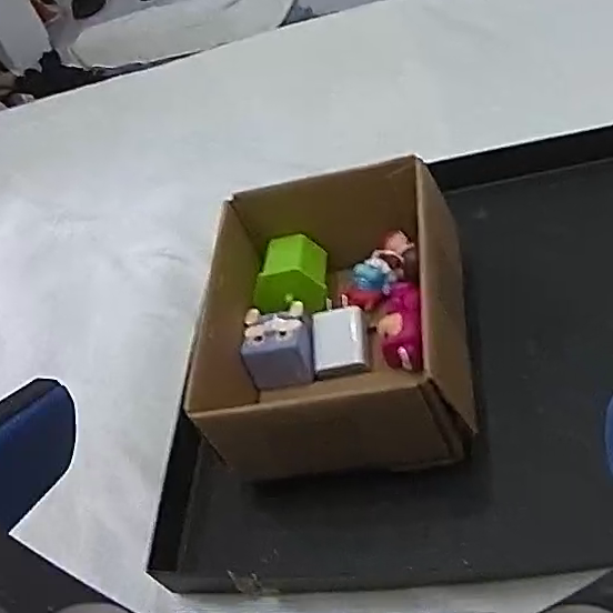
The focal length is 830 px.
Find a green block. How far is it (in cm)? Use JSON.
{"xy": [295, 269], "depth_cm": 56.8}
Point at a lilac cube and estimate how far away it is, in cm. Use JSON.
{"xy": [274, 351], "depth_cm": 53.2}
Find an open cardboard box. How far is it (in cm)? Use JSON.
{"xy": [335, 422], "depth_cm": 43.6}
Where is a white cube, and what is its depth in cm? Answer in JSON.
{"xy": [342, 340], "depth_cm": 54.5}
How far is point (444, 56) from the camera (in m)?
0.81
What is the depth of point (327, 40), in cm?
91.5
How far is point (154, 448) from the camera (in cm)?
56.2
